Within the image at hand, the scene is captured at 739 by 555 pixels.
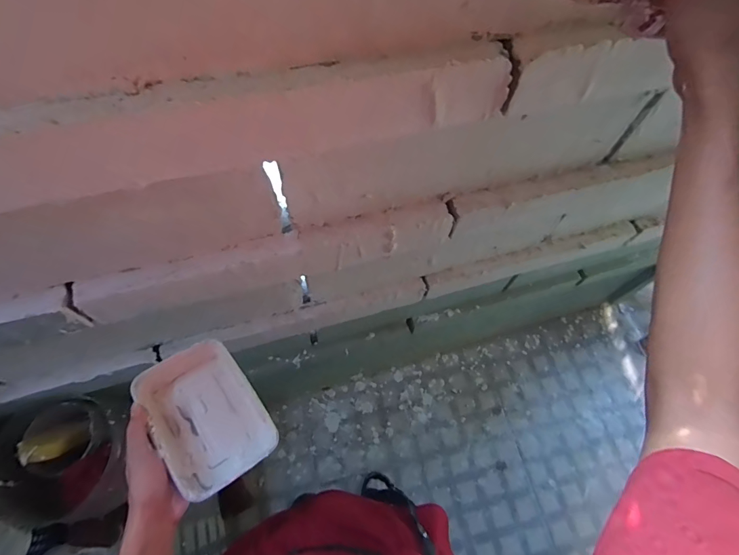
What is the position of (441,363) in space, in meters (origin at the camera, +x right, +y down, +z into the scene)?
(0.314, 0.373, 1.646)

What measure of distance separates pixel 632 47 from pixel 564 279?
955mm

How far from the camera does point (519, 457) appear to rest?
1.484m

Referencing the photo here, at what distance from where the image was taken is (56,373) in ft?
2.597

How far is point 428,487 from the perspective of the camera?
4.586 ft

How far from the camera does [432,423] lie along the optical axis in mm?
1517

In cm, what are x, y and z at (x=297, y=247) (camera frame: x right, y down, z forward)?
(-11.6, -4.9, 61.3)

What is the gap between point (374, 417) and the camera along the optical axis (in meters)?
1.517

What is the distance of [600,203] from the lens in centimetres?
101.5

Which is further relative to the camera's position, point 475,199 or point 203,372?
point 475,199

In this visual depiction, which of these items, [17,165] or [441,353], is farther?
[441,353]

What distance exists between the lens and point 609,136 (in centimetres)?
66.0

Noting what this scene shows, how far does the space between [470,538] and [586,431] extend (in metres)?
0.619

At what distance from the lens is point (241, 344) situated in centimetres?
84.3

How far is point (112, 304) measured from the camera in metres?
0.575

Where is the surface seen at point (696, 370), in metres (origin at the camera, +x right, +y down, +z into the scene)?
(0.246, 0.070, 0.284)

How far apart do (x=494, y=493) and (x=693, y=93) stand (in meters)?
1.483

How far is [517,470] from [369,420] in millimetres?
598

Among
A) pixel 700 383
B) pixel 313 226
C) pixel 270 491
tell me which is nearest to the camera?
pixel 700 383

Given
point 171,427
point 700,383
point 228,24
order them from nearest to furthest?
point 700,383, point 228,24, point 171,427

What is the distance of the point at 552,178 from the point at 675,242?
0.431m

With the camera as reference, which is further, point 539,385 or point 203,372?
point 539,385

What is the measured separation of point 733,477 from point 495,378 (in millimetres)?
1457
